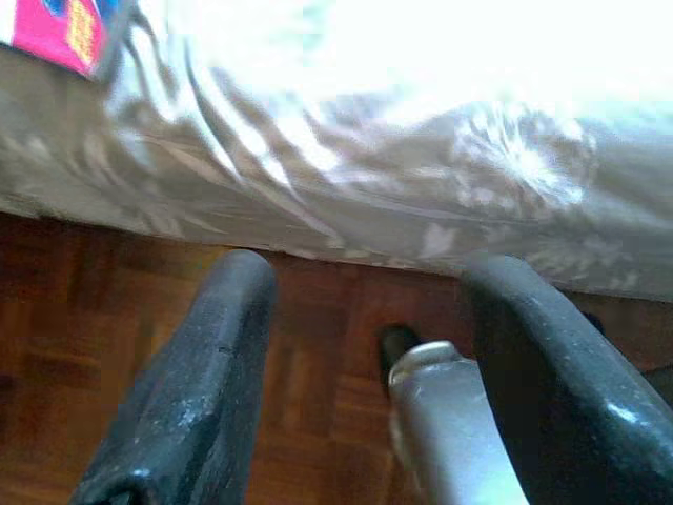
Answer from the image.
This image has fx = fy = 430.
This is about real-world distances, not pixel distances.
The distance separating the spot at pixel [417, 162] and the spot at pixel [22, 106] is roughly 27.2 centimeters.
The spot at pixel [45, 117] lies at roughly 29.0 centimeters from the camera.
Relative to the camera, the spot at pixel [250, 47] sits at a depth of 26.3 centimeters.
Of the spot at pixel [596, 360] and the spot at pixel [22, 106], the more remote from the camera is the spot at pixel [22, 106].
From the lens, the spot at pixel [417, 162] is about 26.9 centimeters away.
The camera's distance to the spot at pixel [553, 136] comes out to 25.3 centimeters.
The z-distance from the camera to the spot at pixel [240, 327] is 6.9 centimeters.
